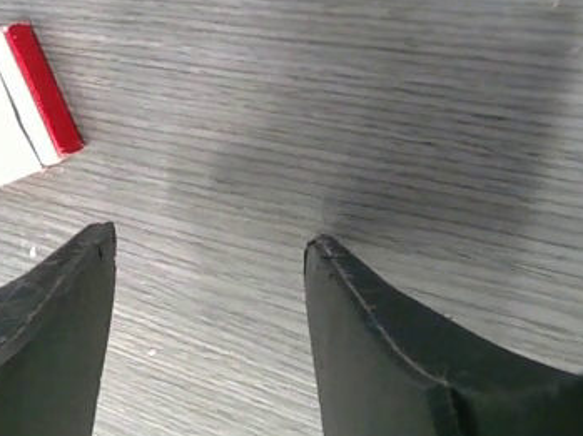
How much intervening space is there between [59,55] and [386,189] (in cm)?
9.3

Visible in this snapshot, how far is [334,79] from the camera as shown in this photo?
141mm

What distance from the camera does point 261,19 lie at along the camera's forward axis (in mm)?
142

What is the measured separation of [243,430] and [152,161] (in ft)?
0.268

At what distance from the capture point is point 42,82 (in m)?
0.166

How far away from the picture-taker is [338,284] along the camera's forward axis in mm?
113

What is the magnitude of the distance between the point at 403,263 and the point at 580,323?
37 mm

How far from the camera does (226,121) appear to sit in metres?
0.155

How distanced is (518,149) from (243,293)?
0.253 ft

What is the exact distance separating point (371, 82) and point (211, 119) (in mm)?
41

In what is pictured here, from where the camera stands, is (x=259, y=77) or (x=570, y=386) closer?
(x=570, y=386)

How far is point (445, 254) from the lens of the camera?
147 millimetres

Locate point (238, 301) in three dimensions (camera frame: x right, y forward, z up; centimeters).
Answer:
(-1.4, 17.5, -2.2)

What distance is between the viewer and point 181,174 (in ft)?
0.546

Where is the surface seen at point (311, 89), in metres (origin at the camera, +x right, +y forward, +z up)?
(0.004, 0.144, 0.028)

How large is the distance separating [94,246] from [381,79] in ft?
0.225

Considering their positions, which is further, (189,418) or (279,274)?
(189,418)

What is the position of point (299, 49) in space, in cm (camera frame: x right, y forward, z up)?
(0.2, 14.2, 3.7)

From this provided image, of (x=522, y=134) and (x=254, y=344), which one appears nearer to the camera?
(x=522, y=134)

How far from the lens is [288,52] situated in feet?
0.469

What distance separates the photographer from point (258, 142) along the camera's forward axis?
0.154 metres

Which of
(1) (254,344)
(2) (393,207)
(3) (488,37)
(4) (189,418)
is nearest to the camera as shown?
(3) (488,37)

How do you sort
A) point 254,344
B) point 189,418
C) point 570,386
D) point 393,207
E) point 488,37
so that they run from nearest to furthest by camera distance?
1. point 570,386
2. point 488,37
3. point 393,207
4. point 254,344
5. point 189,418
